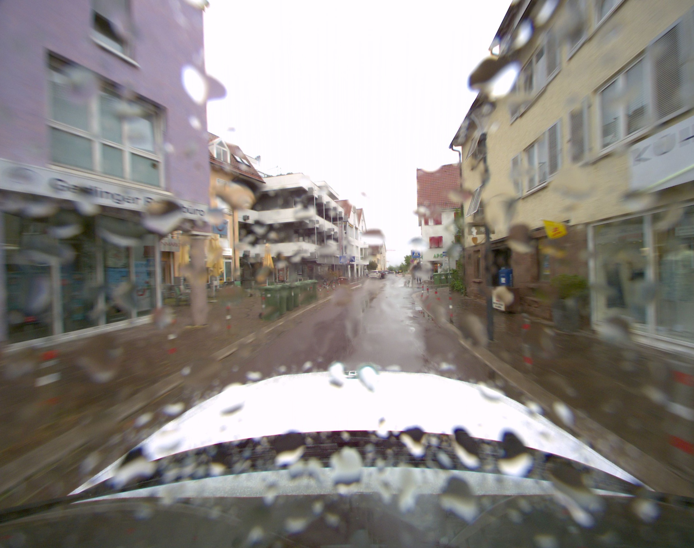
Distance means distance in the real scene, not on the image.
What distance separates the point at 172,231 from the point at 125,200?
289cm

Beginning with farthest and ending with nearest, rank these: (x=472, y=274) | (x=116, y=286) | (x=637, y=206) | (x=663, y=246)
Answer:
(x=472, y=274) > (x=116, y=286) > (x=663, y=246) > (x=637, y=206)

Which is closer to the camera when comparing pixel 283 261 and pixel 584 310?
pixel 584 310

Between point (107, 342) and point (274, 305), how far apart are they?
13.5 ft

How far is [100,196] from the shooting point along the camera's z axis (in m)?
5.39

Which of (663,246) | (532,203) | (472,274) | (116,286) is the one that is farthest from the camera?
(472,274)

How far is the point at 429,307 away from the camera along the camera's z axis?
11.0m

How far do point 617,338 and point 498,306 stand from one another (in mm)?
3606

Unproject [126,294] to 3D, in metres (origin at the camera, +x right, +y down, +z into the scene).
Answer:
(-6.32, 0.62, 7.28)

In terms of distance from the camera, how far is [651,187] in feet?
13.9

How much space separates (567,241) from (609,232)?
757 mm

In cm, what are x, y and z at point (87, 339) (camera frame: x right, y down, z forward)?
(-595, 149, 585)

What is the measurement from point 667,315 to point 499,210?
5.83 metres

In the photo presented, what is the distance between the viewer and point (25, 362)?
179 inches

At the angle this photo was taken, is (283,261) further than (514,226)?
Yes

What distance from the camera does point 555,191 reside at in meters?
6.82

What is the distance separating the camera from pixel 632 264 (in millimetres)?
5256

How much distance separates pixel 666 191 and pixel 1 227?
10965mm

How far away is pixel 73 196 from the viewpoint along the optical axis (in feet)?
16.6

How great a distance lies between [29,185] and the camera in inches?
180

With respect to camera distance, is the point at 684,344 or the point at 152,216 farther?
the point at 152,216

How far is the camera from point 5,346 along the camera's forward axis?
436cm

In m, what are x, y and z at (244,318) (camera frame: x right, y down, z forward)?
(-3.59, 1.52, 8.69)
